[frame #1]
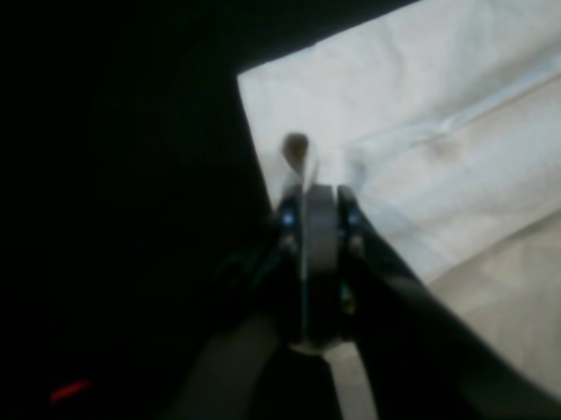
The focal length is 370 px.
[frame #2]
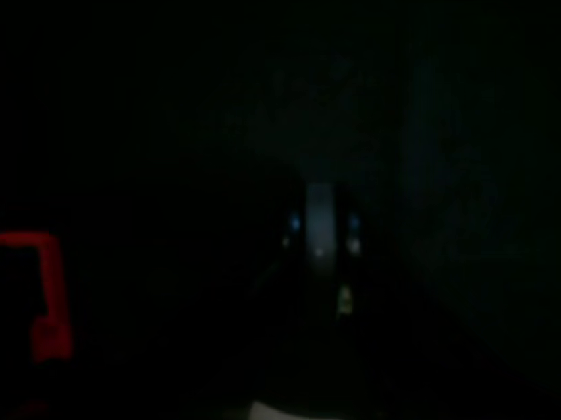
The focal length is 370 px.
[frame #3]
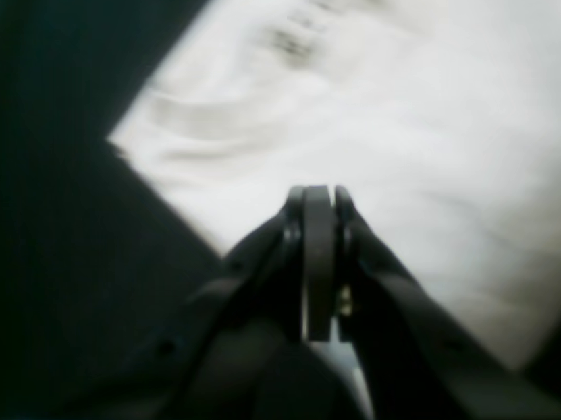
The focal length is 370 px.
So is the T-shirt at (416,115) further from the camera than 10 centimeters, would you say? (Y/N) Y.
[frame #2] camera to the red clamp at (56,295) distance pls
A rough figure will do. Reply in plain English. Its depth is about 15 centimeters.
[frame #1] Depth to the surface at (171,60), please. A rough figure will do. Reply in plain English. Depth: 19 centimeters.
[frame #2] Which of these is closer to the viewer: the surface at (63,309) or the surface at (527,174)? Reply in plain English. The surface at (527,174) is the nearer one.
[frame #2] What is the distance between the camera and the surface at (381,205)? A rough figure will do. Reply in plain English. 12 centimeters or so.
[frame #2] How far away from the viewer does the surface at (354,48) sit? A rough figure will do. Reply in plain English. 11 centimeters.
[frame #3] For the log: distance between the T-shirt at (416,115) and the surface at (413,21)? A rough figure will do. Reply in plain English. The distance is about 5 centimeters.
